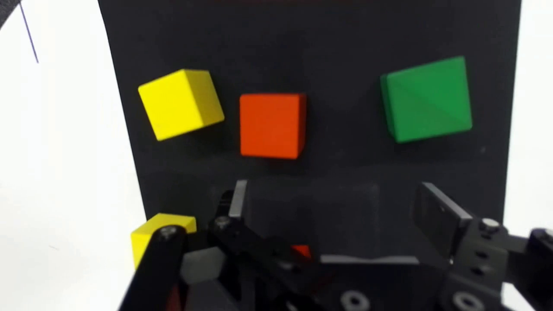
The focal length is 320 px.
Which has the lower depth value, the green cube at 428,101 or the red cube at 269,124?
green cube
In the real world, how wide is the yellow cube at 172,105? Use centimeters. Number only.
6.6
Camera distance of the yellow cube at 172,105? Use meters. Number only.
0.271
